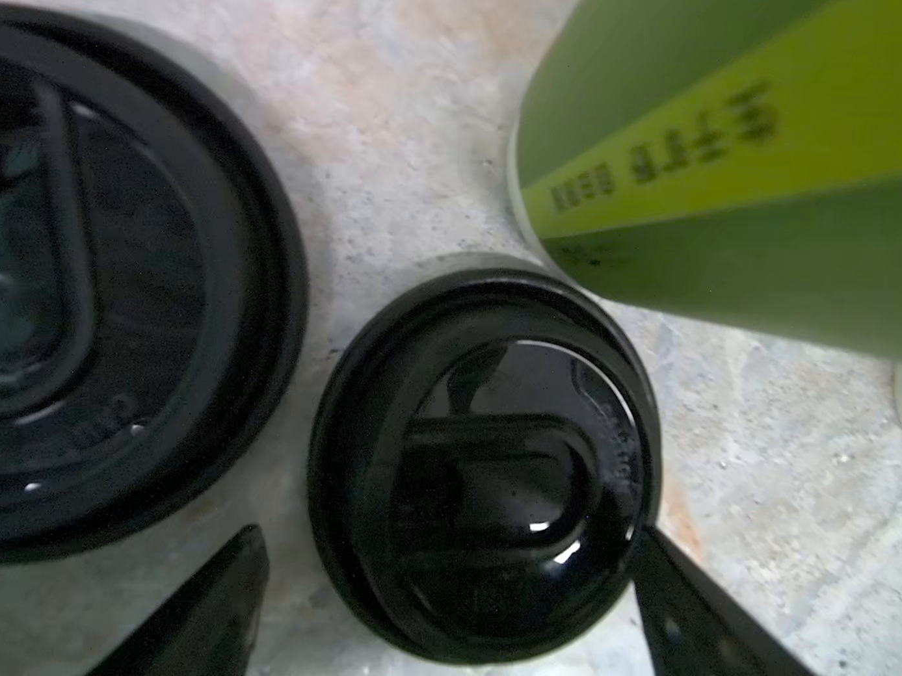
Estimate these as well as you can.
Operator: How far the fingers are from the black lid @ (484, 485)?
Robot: 2 centimeters
